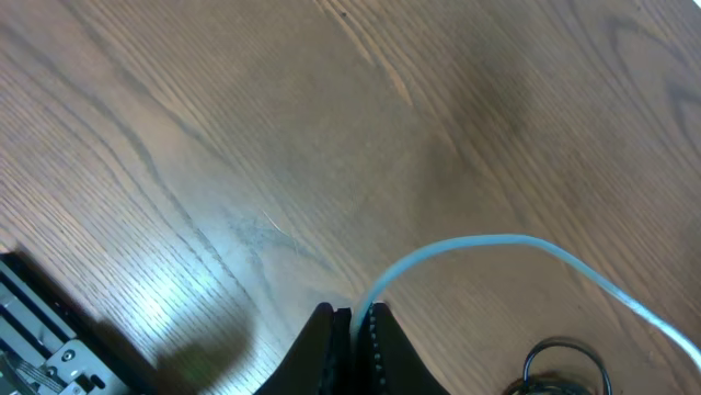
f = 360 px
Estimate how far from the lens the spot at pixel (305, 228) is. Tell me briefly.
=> 368 mm from the camera.
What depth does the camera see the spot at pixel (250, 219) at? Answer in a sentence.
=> The depth is 363 mm.
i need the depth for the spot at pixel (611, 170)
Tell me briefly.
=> Estimated at 404 mm.
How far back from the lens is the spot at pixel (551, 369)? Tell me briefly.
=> Approximately 385 mm.
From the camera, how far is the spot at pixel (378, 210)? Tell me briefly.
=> 376 mm from the camera.
